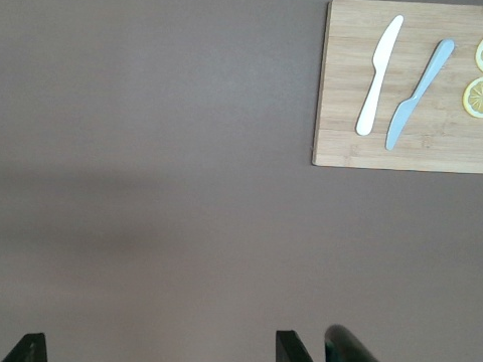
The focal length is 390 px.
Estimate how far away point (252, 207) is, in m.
0.61
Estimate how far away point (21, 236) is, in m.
0.62
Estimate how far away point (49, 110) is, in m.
0.58
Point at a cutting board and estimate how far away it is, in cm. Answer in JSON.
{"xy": [444, 139], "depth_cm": 58.5}
